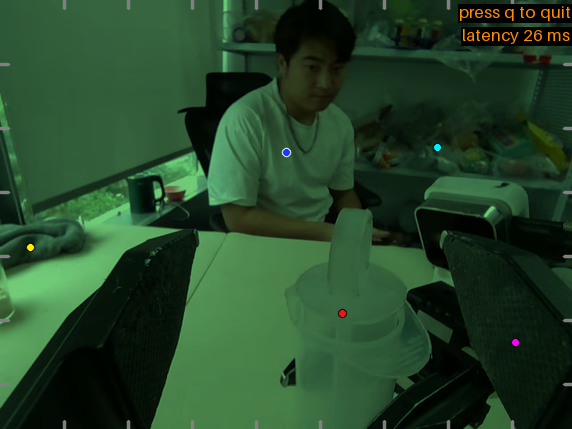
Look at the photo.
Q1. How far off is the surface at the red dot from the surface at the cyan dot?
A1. 1589 mm

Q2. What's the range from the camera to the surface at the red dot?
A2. 114 mm

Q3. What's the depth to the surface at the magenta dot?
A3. 72 mm

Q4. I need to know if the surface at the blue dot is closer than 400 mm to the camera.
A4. No

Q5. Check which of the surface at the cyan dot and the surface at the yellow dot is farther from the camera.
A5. The surface at the cyan dot

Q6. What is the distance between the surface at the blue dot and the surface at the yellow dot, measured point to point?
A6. 569 mm

